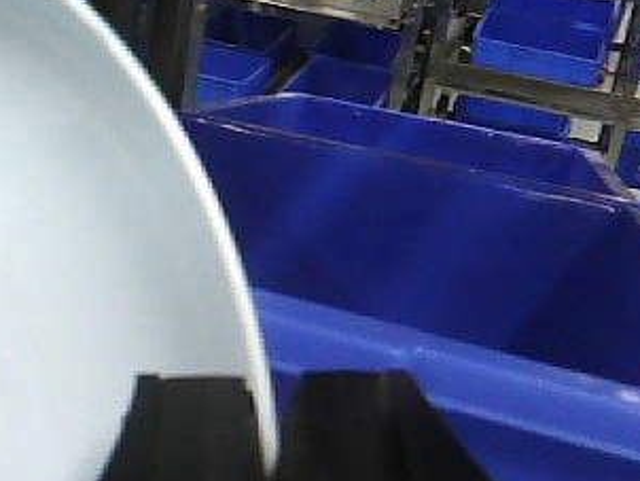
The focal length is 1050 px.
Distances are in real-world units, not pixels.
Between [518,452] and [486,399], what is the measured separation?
0.025m

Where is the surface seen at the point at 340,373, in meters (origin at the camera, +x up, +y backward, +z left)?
(-0.015, -0.117, -0.002)

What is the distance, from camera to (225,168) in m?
0.769

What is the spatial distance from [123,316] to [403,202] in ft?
2.006

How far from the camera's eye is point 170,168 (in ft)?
0.439

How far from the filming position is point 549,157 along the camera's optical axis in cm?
113.4

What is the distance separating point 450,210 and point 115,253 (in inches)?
24.02

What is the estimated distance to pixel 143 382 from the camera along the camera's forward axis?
0.382 ft

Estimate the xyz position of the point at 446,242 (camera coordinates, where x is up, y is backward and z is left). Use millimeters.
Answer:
(-1, -745, -88)

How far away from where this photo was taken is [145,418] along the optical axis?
10.8 cm

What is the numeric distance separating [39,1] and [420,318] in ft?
2.100

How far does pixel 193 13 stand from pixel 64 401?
89.3 centimetres

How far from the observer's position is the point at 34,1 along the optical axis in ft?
0.445

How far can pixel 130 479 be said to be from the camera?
9.7 cm

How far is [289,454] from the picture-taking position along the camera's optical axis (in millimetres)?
104

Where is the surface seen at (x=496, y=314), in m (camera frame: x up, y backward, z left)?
(-0.051, -0.743, -0.122)

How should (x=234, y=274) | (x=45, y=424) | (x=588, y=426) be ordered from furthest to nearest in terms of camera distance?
(x=588, y=426) > (x=45, y=424) > (x=234, y=274)

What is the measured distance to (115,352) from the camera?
145mm

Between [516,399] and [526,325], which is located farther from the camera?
[526,325]

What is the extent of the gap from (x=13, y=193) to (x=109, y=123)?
1.8 centimetres

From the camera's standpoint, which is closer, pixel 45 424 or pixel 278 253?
pixel 45 424

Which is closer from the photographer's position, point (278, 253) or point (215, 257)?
point (215, 257)

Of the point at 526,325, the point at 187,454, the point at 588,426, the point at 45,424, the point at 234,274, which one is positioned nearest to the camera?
the point at 187,454
